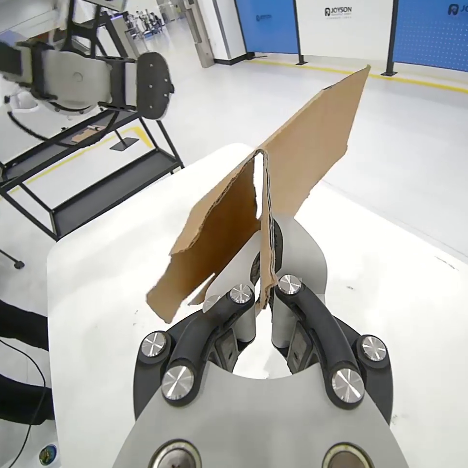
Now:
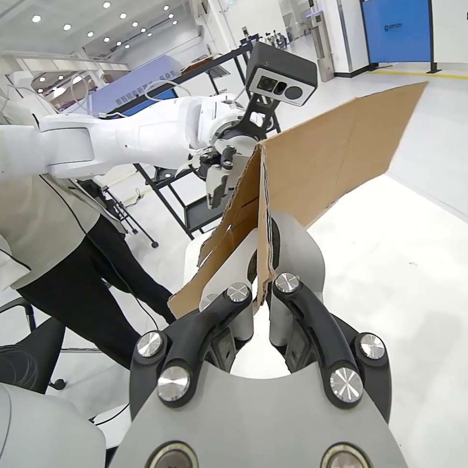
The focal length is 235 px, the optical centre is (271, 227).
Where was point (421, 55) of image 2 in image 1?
[289, 47]
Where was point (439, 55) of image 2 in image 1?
[304, 47]
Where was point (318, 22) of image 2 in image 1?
[191, 5]
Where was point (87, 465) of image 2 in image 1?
out of view
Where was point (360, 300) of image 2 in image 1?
hidden
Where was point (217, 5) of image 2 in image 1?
out of view
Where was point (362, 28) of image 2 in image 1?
[235, 16]
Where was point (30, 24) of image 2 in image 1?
out of view
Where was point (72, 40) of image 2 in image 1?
out of view
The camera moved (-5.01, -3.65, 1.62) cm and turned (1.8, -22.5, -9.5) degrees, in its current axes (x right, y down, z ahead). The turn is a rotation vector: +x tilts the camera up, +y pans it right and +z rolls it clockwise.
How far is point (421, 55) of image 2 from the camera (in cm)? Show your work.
In image 1: (289, 47)
Lens distortion: too large to triangulate
Depth: about 269.7 cm
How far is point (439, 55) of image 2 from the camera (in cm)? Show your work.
In image 1: (304, 47)
Lens distortion: too large to triangulate
Depth: about 248.8 cm
